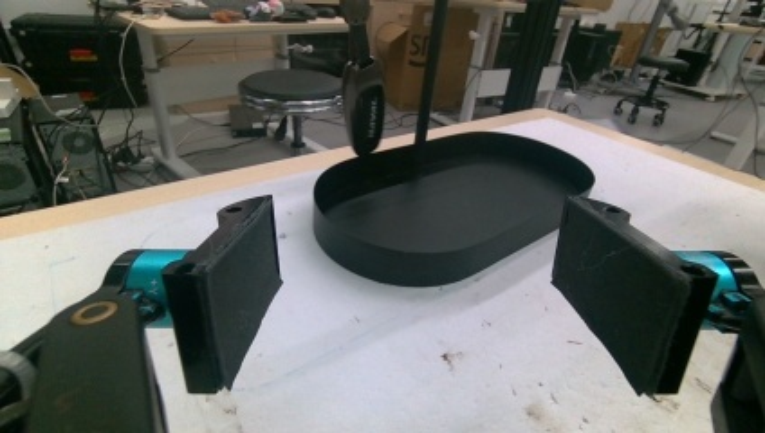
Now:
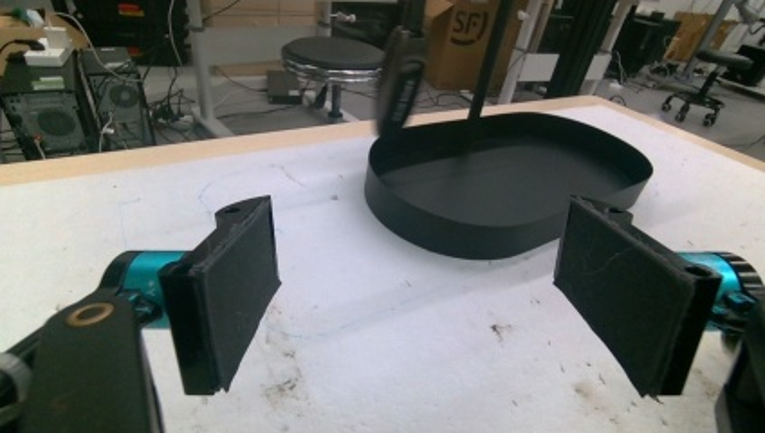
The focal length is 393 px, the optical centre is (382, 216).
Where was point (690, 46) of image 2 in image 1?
[632, 52]
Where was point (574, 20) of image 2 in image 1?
[521, 37]
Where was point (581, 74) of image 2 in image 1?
[533, 87]
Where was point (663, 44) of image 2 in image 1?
[608, 53]
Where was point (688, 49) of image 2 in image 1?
[631, 56]
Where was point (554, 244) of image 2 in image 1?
[506, 261]
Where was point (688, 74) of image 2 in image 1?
[634, 79]
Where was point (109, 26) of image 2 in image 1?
[60, 72]
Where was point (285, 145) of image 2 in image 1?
[233, 185]
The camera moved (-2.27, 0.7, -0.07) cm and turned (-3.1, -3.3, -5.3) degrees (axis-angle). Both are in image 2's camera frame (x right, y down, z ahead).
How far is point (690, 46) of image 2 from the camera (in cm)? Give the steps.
Match in image 1: (632, 52)
Lens distortion: small
Without the rotation = (632, 52) rotated by (3.1, 3.3, 5.3) degrees = (688, 46)
Disparity in x = 688 - 690 = -2 px, too small to triangulate
Estimated depth ≈ 361.9 cm
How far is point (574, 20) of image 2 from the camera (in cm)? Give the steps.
Match in image 1: (521, 37)
Lens distortion: small
Without the rotation = (521, 37) rotated by (3.1, 3.3, 5.3) degrees = (569, 21)
Disparity in x = 569 - 574 = -5 px, too small to triangulate
Estimated depth ≈ 131.6 cm
